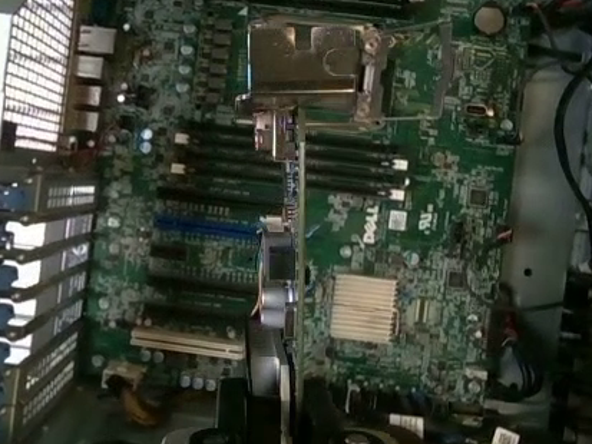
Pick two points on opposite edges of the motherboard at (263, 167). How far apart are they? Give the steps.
Real size ≈ 29.0 cm
Edge pixels: (92, 153), (509, 189)
Size in the image = √((509 - 92)² + (189 - 153)²) = 419 px
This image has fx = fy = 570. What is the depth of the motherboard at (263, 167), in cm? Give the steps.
Distance = focal length · real size / size in the image = 570 · 29.0 / 419 = 39.5 cm
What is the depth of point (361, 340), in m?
0.382
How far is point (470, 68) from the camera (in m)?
0.388
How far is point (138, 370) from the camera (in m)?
0.391
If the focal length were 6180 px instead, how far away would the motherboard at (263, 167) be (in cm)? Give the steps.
Distance = focal length · real size / size in the image = 6180 · 29.0 / 419 = 427.7 cm
